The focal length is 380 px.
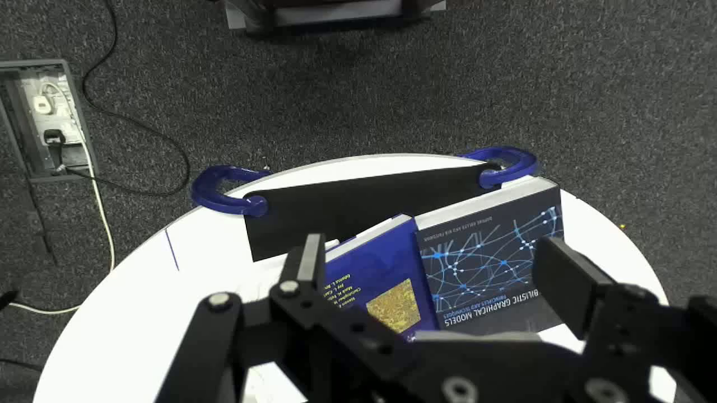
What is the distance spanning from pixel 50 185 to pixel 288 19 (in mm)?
881

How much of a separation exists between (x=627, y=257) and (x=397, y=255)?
41.3 cm

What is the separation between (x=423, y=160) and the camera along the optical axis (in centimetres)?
53.4

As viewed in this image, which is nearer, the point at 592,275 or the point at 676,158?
the point at 592,275

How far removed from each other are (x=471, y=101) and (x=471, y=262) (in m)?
0.858

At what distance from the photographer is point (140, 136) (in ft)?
3.784

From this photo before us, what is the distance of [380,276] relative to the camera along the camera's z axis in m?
0.512

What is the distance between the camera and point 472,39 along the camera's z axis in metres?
1.194

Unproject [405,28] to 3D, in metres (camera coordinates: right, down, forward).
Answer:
(0.158, -0.520, 1.154)

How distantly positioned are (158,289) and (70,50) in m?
0.896

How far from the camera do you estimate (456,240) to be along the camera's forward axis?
525mm

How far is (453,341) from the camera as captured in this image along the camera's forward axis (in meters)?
0.092

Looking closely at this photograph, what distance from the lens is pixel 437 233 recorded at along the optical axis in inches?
20.37

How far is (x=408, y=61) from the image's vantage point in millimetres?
1188

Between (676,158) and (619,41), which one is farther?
(676,158)

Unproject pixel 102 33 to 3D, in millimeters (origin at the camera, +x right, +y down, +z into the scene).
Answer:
(-686, -458, 1051)

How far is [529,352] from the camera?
88mm

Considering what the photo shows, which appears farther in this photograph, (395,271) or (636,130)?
(636,130)

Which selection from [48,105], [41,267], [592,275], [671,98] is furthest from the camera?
[671,98]

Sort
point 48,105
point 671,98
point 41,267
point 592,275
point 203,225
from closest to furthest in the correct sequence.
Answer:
1. point 592,275
2. point 203,225
3. point 48,105
4. point 41,267
5. point 671,98

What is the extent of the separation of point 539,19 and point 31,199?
1.667 m

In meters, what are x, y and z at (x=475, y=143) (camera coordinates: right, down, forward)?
(0.420, -0.196, 1.309)

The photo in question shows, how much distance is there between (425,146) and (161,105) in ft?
2.723
